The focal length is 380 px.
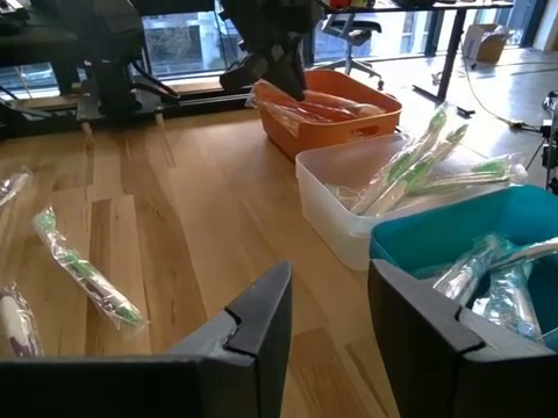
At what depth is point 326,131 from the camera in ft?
1.376

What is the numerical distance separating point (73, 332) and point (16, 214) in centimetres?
19.7

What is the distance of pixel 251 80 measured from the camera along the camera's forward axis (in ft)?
1.422

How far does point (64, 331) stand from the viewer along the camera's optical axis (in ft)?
0.944

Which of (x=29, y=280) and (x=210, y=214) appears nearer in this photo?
(x=29, y=280)

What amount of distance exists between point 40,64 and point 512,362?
107.2cm

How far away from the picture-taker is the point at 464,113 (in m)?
2.840

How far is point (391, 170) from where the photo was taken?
0.358m

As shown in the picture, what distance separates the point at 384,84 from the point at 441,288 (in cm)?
346.3

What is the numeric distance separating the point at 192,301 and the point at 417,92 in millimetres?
3404

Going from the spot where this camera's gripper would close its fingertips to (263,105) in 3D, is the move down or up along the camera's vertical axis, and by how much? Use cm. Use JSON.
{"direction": "up", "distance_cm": 16.2}

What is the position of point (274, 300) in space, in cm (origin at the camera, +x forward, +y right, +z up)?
(7.7, -0.1, -1.9)

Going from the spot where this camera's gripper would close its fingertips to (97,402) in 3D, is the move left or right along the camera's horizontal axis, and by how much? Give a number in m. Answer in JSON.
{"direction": "left", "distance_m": 0.034}

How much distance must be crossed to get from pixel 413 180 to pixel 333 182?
9.3 centimetres

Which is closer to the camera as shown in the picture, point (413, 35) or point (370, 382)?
point (370, 382)

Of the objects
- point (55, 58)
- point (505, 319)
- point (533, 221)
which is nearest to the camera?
point (505, 319)

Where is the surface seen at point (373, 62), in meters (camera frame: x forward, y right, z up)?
(3.751, 0.963, 1.489)

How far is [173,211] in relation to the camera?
16.35 inches

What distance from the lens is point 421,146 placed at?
376 millimetres

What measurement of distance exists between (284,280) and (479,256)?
0.245 meters

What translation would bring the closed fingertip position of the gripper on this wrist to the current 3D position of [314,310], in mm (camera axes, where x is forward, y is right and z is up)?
(190, 12, -63)

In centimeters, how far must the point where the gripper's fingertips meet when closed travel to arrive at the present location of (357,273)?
23.4

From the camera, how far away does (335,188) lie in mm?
374

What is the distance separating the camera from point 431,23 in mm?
3712

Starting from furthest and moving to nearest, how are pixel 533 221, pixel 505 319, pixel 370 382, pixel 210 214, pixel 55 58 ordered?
1. pixel 55 58
2. pixel 210 214
3. pixel 533 221
4. pixel 370 382
5. pixel 505 319

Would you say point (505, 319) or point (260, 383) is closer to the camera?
point (260, 383)

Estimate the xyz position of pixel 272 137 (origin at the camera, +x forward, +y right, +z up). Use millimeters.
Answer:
(544, -8, 103)
